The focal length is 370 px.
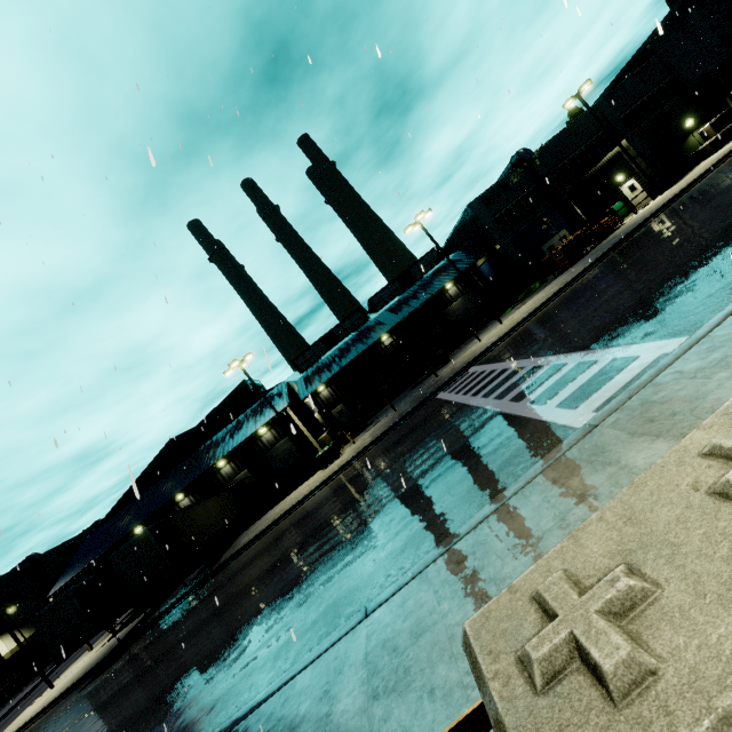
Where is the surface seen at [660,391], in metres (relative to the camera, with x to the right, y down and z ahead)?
(4.64, 0.41, 5.77)

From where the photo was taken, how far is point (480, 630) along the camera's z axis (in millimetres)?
1660

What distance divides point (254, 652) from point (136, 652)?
14481 millimetres

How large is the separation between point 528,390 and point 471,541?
644cm

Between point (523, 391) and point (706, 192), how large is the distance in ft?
54.4

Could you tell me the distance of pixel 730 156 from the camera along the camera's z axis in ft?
72.6

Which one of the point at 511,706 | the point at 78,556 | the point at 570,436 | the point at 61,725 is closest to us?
the point at 511,706

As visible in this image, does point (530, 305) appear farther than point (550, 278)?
No

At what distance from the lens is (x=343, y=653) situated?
18.4 ft

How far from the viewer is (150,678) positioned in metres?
12.5

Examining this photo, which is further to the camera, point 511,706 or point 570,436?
point 570,436

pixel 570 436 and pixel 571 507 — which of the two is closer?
pixel 571 507

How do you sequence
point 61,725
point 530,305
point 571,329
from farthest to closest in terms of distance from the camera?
1. point 530,305
2. point 61,725
3. point 571,329

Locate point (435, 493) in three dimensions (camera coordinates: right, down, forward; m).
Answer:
(1.74, 3.21, 9.22)

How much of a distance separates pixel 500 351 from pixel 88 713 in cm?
2351

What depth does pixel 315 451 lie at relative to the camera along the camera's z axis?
116ft

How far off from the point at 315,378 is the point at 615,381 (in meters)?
32.3

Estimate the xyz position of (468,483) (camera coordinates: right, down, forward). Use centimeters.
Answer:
(235, 269, 840)

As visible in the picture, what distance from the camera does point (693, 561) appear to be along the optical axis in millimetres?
1281

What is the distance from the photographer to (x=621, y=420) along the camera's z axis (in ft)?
19.1

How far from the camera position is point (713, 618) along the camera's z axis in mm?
1101

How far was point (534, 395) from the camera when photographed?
10.3 metres

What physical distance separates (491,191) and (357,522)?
1353 inches
